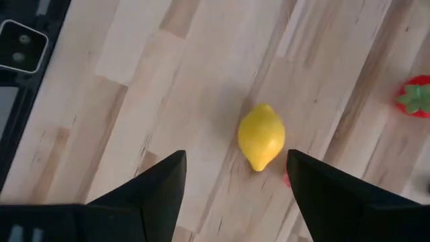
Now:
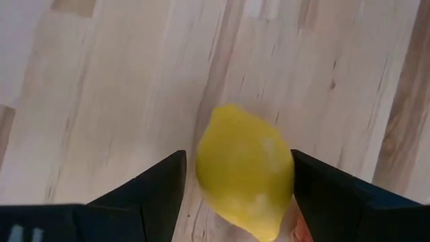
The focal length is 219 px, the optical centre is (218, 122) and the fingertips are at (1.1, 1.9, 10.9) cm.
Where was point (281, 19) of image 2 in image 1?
[295, 62]
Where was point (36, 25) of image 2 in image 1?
[147, 36]
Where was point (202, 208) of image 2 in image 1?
[238, 156]
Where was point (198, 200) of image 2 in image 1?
[236, 151]
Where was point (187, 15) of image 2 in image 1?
[243, 48]
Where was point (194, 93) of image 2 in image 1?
[243, 93]
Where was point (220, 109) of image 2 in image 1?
[259, 106]
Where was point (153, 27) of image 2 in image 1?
[223, 52]
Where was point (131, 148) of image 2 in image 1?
[202, 117]
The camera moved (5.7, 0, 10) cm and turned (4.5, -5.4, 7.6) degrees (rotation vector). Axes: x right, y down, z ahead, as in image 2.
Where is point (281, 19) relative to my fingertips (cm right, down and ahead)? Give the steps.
Match in image 1: (295, 62)
Lens distortion: small
Corrected for the turn = (295, 62) rotated by (-4.5, 5.4, -7.6) degrees = (309, 67)
Disparity in y = 67 - 19 = 48 px
Pixels from centre = 67 - 122 = -55 px
Depth = (focal length · move down - pixels from centre · move ahead) / disparity = (219 · 0 - (-55) · 10) / 48 = (0 - (-550)) / 48 = 550 / 48 = 11.5 cm
Right of the camera = (x - centre x) · depth / focal length = (281 - 218) · 11.5 / 219 = 3.3 cm
Down from the camera = (y - centre y) · depth / focal length = (19 - 122) · 11.5 / 219 = -5.4 cm
Offset = (right, down, depth) - fingertips = (3.3, -5.4, 11.5) - (1.1, 1.9, 10.9) = (2.2, -7.3, 0.6) cm
Is that point where the fingertips would close? no
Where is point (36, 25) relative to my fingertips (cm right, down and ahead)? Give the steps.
Match in image 1: (147, 36)
Lens distortion: small
Corrected for the turn = (147, 36) rotated by (-4.5, 5.4, -7.6) degrees = (162, 65)
Disparity in x = 162 - 36 = 126 px
Pixels from centre = 162 - 218 = -56 px
Depth = (focal length · move right - pixels from centre · move ahead) / disparity = (219 · 5.7 - (-56) · 10) / 126 = (1248.3 - (-560)) / 126 = 1808.3 / 126 = 14.4 cm
Right of the camera = (x - centre x) · depth / focal length = (36 - 218) · 14.4 / 219 = -12.0 cm
Down from the camera = (y - centre y) · depth / focal length = (25 - 122) · 14.4 / 219 = -6.4 cm
Offset = (right, down, depth) - fingertips = (-12.0, -6.4, 14.4) - (1.1, 1.9, 10.9) = (-13.1, -8.3, 3.5) cm
Is that point where the fingertips would close? no
